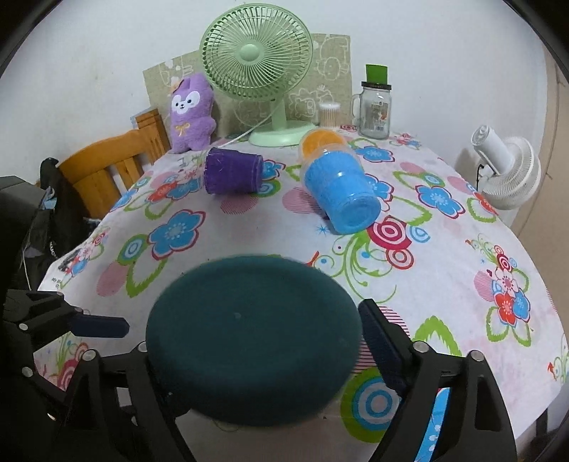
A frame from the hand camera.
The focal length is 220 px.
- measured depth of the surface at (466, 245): 7.6 inches
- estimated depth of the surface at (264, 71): 12.1 inches
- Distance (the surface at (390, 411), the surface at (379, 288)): 4.1 inches
